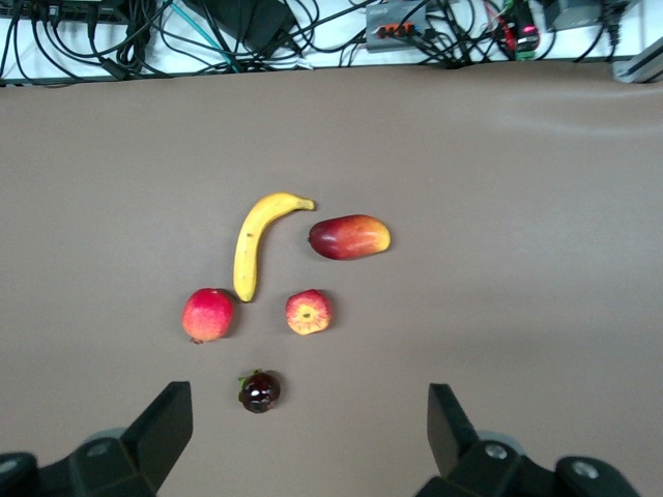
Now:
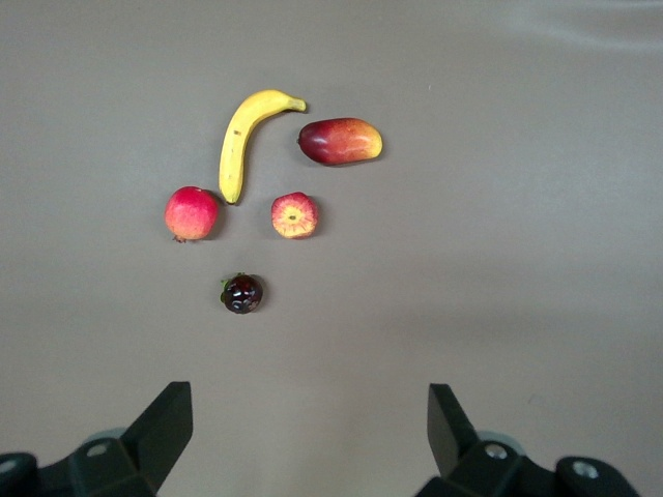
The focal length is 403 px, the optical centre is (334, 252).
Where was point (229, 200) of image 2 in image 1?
[244, 299]
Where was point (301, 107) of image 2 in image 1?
[310, 206]
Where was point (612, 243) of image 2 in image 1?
[631, 319]
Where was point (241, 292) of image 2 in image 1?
[259, 391]
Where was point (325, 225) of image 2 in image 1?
[340, 317]
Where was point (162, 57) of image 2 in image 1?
[178, 168]
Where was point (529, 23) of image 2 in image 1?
[519, 116]
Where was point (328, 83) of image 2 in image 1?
[334, 182]
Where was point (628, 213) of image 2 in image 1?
[642, 288]
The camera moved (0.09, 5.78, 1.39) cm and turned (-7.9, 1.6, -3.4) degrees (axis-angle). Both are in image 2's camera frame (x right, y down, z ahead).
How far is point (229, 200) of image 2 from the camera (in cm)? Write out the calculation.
In image 1: (244, 299)
Lens distortion: small
Without the rotation = (244, 299) rotated by (7.9, -1.6, 3.4) degrees = (232, 238)
Shift in y = 238 - 200 = 38 px
Pixels from centre = 238 - 252 = -14 px
Depth = (focal length · move down - pixels from centre · move ahead) / shift = (403 · 5.78 - (-14) · 1.39) / 38 = (2329.34 - (-19.46)) / 38 = 2348.8 / 38 = 61.8 cm
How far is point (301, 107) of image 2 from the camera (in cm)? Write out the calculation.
In image 1: (310, 206)
Lens distortion: small
Without the rotation = (310, 206) rotated by (7.9, -1.6, 3.4) degrees = (302, 147)
Shift in y = 147 - 107 = 40 px
Pixels from centre = 147 - 252 = -105 px
Depth = (focal length · move down - pixels from centre · move ahead) / shift = (403 · 5.78 - (-105) · 1.39) / 40 = (2329.34 - (-145.95)) / 40 = 2475.29 / 40 = 61.9 cm
